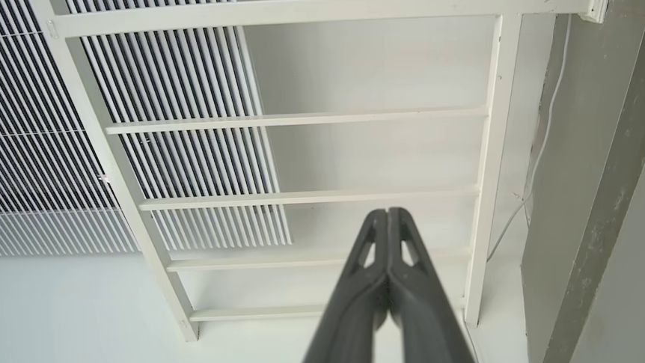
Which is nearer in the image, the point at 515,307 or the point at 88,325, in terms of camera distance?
the point at 515,307

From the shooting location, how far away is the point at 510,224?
1.026 m

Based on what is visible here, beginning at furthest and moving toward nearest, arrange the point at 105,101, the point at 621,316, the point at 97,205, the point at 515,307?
the point at 97,205
the point at 515,307
the point at 105,101
the point at 621,316

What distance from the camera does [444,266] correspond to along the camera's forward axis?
1.050 meters

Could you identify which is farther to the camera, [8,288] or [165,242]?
[8,288]

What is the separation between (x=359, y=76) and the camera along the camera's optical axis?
96.2 centimetres

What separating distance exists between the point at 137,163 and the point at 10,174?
1.692ft

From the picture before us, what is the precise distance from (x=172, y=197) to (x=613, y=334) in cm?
105.2

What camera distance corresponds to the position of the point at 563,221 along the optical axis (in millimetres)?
763

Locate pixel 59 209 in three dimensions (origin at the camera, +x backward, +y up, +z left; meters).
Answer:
(-1.213, -0.086, 0.791)

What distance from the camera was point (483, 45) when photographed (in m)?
0.876

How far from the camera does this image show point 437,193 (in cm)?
81.3

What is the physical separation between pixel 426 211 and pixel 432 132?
0.251m

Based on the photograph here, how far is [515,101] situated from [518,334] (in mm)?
672

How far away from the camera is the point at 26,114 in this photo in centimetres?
104.1

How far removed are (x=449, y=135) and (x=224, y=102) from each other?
1.941 feet

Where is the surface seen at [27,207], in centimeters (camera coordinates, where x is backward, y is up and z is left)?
(-122.1, -8.1, 89.1)

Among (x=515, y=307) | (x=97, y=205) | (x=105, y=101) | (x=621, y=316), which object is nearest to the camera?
(x=621, y=316)

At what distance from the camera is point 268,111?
1041 mm

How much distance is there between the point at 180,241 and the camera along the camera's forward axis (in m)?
1.099

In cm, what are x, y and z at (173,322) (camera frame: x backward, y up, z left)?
(-117.0, -42.8, 44.8)

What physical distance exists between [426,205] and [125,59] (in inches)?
33.16

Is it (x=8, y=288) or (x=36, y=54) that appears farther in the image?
(x=8, y=288)
